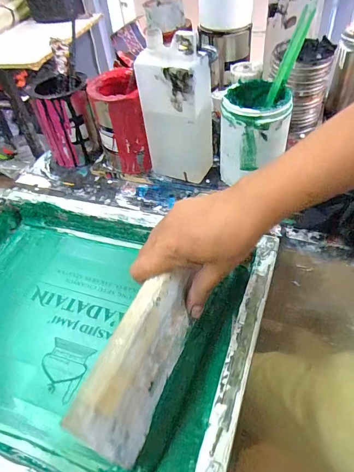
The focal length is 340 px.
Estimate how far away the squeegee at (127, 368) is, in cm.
31.0
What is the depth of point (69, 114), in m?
0.60
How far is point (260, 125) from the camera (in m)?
0.48
